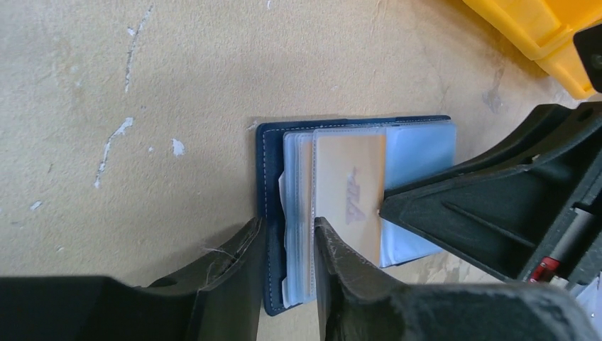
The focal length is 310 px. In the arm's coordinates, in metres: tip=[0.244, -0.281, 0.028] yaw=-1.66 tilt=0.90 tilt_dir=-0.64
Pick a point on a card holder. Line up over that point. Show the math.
Card holder: at (270, 131)
Where the gripper would land: (275, 218)
Gap right in the image ~ -0.003 m
Gap up in the image ~ 0.045 m
Image right, in the arm's axes = (cos(yaw), sin(yaw)) = (cos(-1.66), sin(-1.66)) = (-0.089, -0.996)
Image up, in the arm's axes = (-sin(yaw), cos(yaw)) = (0.996, -0.089)
Move = gap right * image right + gap up * image up = -0.003 * (-0.089, -0.996) + 0.045 * (0.996, -0.089) = (0.045, -0.001) m
Goal = tip + move = (0.244, -0.281) + (0.045, -0.001) = (0.289, -0.282) m
Length of the move = sqrt(0.045**2 + (-0.001)**2) = 0.045 m
Already lined up (within 0.02 m)? 0.045 >= 0.02, so no
